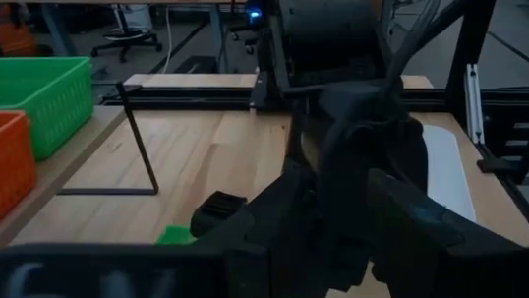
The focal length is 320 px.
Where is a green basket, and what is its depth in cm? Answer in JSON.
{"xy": [27, 74], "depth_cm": 34.5}
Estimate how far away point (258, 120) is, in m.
0.647
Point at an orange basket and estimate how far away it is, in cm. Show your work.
Pixel: (14, 160)
Opposite edges: (14, 111), (14, 207)
Size in the image = 207 − 111 = 96 px
Real size ≈ 7.5 cm
Distance from the camera = focal length × real size ÷ size in the image = 320 × 7.5 ÷ 96 = 25.0 cm
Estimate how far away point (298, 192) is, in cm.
9.0
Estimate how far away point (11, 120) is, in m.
0.246
